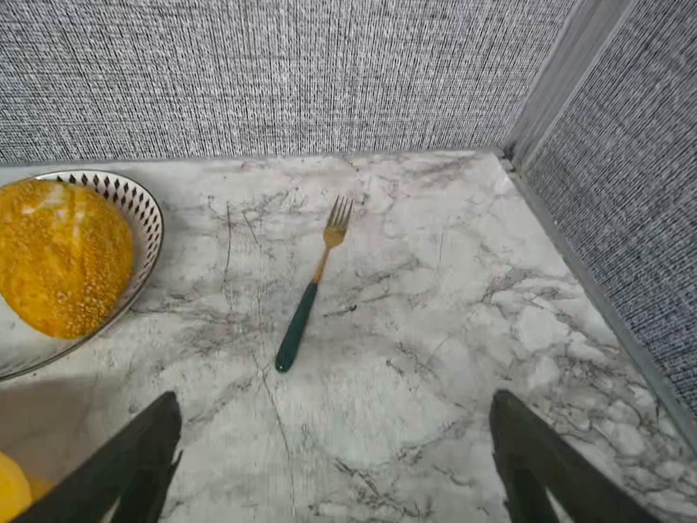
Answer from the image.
In a depth map from this camera where larger values mean farther, would the fork at column 337, row 226 have a larger value than the seeded bread roll at column 56, row 242?
A) no B) yes
B) yes
Does reaching the seeded bread roll at column 56, row 242 with the camera take a longer move than reaching the fork at column 337, row 226?
A) no B) yes
A) no
If the fork at column 337, row 226 were turned to face toward the seeded bread roll at column 56, row 242, which way would it face in the image, left or right?
A) right B) left
B) left
If the seeded bread roll at column 56, row 242 is towed to the left on screen, is it being pulled toward the fork at column 337, row 226?
A) no B) yes
A) no
